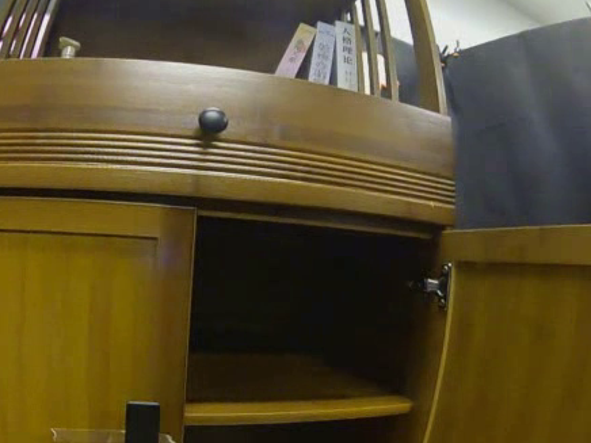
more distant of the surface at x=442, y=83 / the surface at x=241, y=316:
the surface at x=241, y=316
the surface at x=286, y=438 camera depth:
27.9 in
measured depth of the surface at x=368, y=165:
16.7 in
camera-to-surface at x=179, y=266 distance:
13.9 in
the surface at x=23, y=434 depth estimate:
11.2 in
